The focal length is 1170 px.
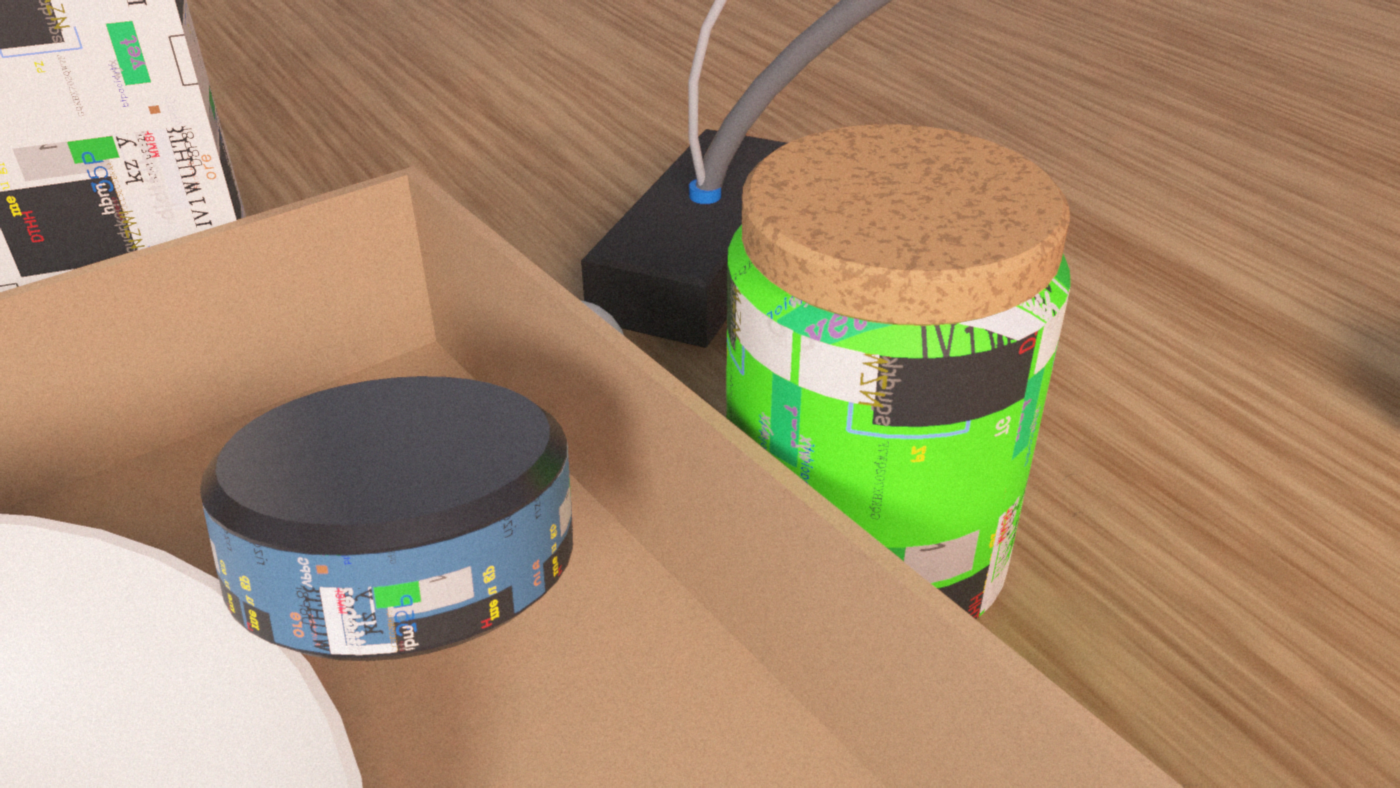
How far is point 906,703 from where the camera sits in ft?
0.903

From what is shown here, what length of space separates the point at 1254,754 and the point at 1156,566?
0.226 ft

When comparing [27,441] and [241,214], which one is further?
[241,214]

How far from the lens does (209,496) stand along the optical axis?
259 millimetres

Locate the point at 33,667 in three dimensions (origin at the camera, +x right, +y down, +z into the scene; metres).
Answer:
(-0.163, 0.067, 0.285)

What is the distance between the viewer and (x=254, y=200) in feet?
1.830

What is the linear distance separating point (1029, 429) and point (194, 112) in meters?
0.271

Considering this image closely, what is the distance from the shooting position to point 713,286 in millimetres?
446

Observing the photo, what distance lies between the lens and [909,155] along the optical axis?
12.09 inches

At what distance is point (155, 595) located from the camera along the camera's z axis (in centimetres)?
28.4

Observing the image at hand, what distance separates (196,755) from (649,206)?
281 millimetres

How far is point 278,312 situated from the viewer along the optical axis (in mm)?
410

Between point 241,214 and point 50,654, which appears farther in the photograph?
point 241,214

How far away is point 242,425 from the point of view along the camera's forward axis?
0.417 meters

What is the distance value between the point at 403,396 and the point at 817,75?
1.445ft

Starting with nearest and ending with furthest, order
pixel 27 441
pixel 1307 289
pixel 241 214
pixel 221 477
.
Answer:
pixel 221 477
pixel 27 441
pixel 241 214
pixel 1307 289

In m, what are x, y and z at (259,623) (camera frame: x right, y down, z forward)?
(-0.097, 0.051, 0.257)
